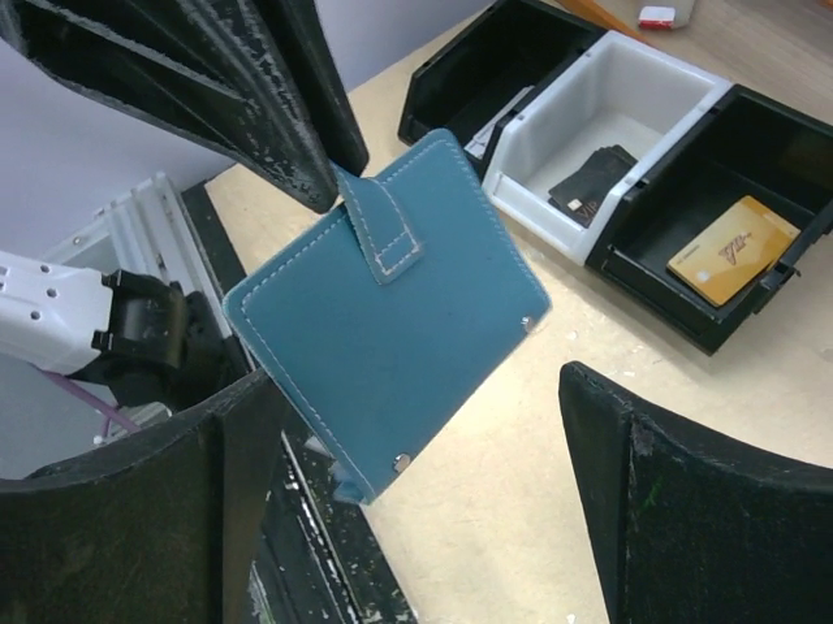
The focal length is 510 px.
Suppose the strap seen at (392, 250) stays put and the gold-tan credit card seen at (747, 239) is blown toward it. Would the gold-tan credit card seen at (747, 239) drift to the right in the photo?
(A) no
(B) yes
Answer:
A
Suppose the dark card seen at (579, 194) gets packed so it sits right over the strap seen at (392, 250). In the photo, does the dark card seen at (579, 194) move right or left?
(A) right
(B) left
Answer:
B
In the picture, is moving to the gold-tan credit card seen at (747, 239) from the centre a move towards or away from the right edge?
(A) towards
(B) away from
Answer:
A
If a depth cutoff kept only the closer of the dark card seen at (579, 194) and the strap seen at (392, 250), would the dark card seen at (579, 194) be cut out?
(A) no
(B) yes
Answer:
B
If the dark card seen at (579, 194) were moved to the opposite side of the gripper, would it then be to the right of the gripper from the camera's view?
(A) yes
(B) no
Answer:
B
